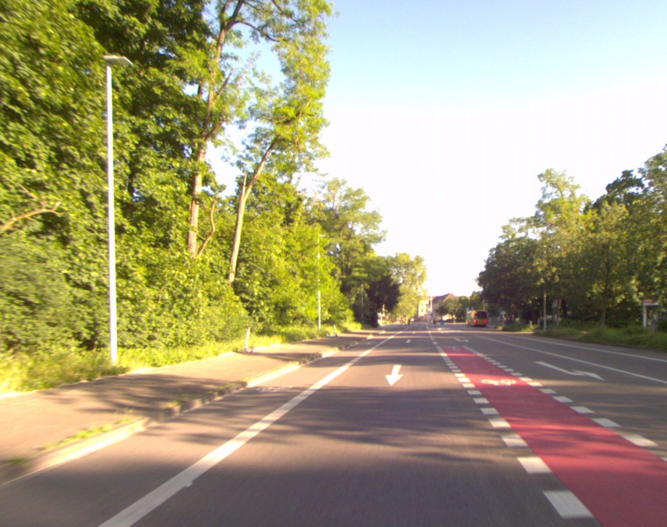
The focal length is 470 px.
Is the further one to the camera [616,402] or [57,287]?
[57,287]

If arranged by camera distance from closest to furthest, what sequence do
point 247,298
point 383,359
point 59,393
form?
point 59,393 → point 383,359 → point 247,298

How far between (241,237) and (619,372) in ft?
73.9

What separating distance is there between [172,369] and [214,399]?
17.9 feet

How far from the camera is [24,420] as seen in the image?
831 cm

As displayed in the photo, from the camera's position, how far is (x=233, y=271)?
96.9 ft

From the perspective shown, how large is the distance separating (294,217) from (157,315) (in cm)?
2890

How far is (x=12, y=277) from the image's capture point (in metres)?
11.8

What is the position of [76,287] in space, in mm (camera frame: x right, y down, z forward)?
(-8121, 925, 16936)

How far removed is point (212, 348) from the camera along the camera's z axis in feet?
65.2

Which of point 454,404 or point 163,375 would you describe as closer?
point 454,404

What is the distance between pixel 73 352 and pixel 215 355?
5253 mm

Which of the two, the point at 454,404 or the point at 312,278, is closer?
the point at 454,404

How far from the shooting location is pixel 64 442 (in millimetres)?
6930

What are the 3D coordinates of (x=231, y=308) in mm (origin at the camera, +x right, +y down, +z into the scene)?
(-4914, 2391, 24901)

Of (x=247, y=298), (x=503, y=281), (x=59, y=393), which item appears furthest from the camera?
(x=503, y=281)

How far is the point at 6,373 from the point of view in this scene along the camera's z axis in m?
10.5

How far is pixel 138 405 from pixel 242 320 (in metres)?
14.8

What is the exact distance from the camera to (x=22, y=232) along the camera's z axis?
45.3ft

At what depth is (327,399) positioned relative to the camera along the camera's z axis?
397 inches

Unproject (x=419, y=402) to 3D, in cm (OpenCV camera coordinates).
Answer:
(174, 276, 890)

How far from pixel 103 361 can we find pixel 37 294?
279 centimetres

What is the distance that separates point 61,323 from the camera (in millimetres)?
13582
